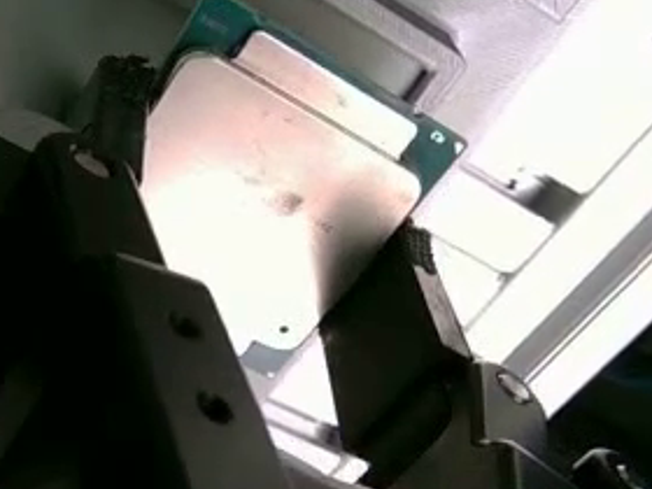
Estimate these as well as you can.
Query: Depth to the cpu at [289, 178], please. Tell me briefly.
Result: Approximately 147 millimeters.
Query: please estimate depth for the spot at pixel [224, 362]
Tell me briefly.
Result: 89 millimeters from the camera.
Query: How far into the scene is the spot at pixel [518, 357], counting from the camera? Tell me briefly.
Result: Its depth is about 230 millimeters.
Query: In three-dimensional space, how far apart are the cpu at [289, 178] and the spot at pixel [518, 357]? Tell me briefly.
Result: Somewhere around 105 millimeters.
Query: which is nearer, the spot at pixel [171, 173] or the spot at pixel [19, 3]
Tell me briefly.
Result: It looks like the spot at pixel [171, 173] is nearer.
Query: Please report the distance between the lens and the spot at pixel [622, 12]. Tell me briefly.
Result: About 189 millimeters from the camera.
Query: Depth estimate for the spot at pixel [422, 378], please. Tell me briefly.
Result: Maybe 138 millimeters.
Query: Estimate the distance between the camera and the spot at pixel [282, 292]. Tell me briefly.
Result: I'd say 158 millimeters.
